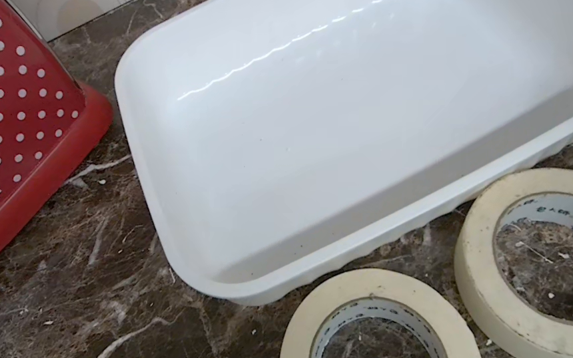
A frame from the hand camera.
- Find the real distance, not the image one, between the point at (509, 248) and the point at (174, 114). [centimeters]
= 29.6
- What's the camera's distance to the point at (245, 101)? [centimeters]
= 41.5
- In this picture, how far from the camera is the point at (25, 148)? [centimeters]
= 35.8
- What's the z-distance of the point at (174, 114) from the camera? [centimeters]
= 41.7
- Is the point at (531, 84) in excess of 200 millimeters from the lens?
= Yep
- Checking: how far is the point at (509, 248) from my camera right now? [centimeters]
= 31.9
